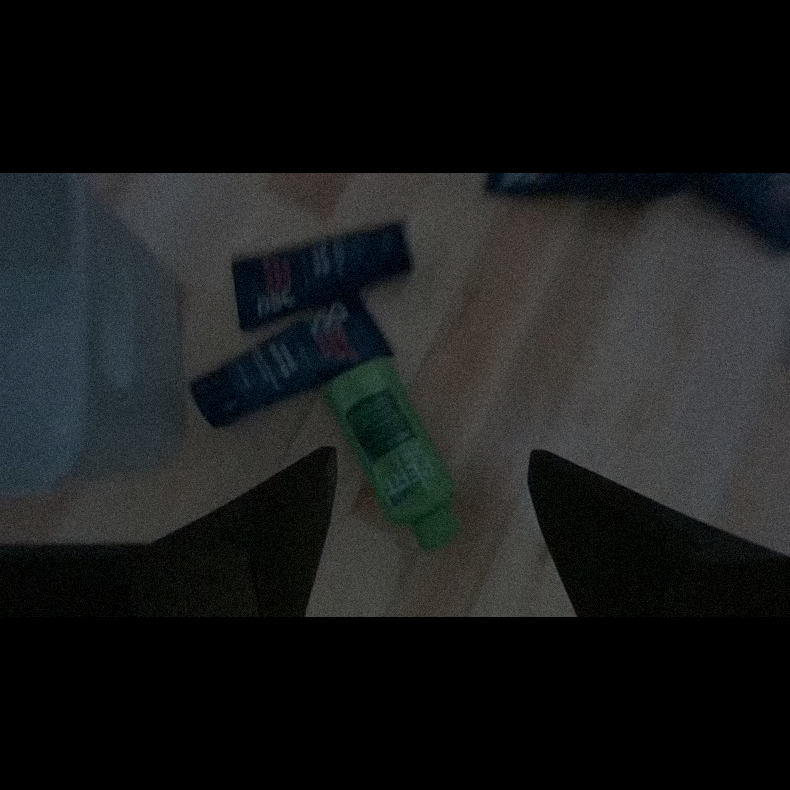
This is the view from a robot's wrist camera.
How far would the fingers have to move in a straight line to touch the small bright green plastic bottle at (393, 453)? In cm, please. approximately 8 centimetres
